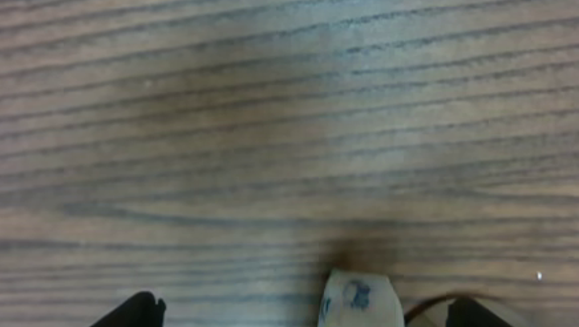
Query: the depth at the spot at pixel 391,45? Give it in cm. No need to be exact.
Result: 15
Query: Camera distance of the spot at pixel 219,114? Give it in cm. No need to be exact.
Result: 16
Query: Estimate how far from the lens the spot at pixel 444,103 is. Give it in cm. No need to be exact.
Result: 16
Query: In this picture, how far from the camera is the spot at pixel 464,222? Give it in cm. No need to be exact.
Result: 17
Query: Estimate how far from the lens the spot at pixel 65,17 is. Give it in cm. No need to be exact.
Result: 15
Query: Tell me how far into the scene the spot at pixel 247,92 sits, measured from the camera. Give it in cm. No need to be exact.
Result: 16
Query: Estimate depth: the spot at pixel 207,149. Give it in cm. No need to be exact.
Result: 16
